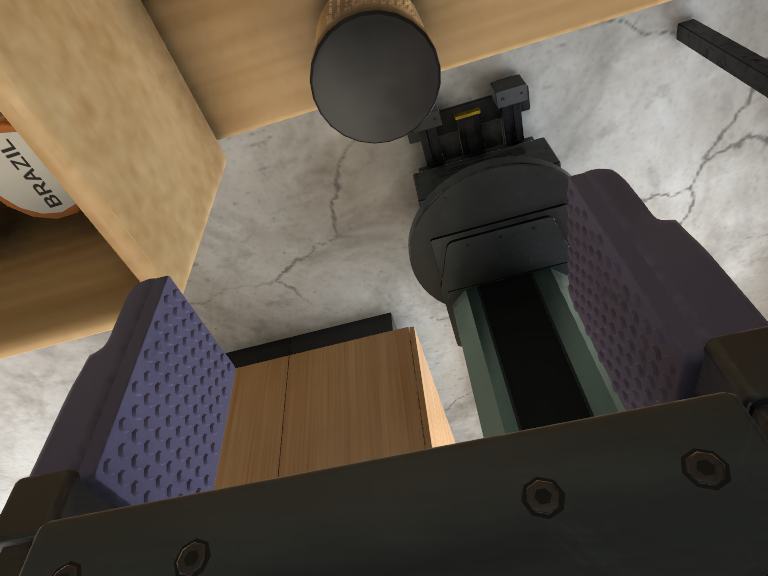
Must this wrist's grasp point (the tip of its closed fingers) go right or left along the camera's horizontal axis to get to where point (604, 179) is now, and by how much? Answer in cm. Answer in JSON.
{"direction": "right", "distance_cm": 4.7}

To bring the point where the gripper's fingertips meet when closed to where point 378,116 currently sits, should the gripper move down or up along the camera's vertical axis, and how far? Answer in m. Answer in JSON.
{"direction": "up", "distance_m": 0.078}

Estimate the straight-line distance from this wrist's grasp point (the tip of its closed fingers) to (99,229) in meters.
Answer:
0.118

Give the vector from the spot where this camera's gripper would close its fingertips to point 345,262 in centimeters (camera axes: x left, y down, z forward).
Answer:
(11.3, -7.5, 139.8)

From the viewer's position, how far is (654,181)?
4.624ft

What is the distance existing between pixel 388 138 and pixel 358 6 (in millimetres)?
56

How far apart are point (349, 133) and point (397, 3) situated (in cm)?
5.9

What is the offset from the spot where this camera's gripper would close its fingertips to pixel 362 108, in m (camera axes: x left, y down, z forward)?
(0.009, -0.080, 0.102)

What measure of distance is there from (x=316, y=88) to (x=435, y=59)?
5.3 centimetres

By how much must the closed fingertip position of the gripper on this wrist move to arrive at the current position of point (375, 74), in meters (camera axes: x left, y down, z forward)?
(0.003, -0.092, 0.092)

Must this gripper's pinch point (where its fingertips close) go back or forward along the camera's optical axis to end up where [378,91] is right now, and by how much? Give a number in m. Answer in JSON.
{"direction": "forward", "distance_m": 0.097}

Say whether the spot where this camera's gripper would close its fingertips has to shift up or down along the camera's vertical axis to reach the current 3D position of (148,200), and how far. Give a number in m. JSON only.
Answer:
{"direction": "up", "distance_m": 0.035}

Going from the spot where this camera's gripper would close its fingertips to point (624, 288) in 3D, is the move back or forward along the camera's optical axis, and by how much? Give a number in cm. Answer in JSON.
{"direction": "back", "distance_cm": 3.9}

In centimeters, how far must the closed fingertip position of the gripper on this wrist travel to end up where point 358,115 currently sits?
13.0

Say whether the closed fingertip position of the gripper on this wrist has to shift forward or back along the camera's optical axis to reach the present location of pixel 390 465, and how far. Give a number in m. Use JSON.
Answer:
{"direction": "back", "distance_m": 0.065}

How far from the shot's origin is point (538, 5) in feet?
0.874

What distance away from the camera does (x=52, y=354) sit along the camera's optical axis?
1.710 m

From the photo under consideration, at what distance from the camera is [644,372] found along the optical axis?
9.4 cm

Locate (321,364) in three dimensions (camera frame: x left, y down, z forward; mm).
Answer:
(194, 238, 1601)

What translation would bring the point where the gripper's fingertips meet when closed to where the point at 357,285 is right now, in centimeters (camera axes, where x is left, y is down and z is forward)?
(8.1, -0.7, 146.2)
